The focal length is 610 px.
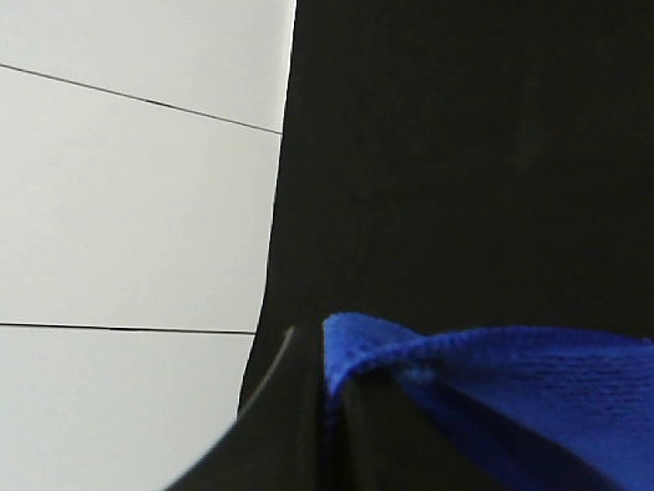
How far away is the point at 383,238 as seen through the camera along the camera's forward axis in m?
0.93

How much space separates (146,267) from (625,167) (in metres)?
0.78

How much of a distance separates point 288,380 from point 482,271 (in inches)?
27.06

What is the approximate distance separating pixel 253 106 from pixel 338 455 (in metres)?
1.15

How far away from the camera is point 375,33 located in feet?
3.29

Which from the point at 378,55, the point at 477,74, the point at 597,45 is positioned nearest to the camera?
the point at 597,45

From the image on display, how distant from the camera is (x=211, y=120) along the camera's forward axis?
1145 millimetres

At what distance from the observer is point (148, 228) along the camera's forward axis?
107.8 cm

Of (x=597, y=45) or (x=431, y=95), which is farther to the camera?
(x=431, y=95)

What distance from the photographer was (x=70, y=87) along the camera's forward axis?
1005mm

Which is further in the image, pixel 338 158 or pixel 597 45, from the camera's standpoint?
pixel 338 158

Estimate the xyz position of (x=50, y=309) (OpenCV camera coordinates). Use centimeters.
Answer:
(-43.8, 10.1, 98.7)

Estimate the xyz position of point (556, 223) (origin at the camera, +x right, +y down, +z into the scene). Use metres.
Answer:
(0.250, -0.024, 0.673)

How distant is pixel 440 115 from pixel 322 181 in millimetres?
306

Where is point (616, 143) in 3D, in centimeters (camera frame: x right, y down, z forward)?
(29.3, -10.3, 62.3)

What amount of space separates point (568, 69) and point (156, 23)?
728 millimetres

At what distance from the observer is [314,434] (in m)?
0.08

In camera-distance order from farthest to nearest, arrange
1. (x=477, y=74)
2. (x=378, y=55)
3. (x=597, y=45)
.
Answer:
(x=378, y=55) → (x=477, y=74) → (x=597, y=45)

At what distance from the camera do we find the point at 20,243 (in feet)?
3.16

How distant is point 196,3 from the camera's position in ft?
3.67

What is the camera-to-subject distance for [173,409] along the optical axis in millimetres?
1104

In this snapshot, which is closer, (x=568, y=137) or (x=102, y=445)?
(x=568, y=137)

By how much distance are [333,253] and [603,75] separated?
523 mm
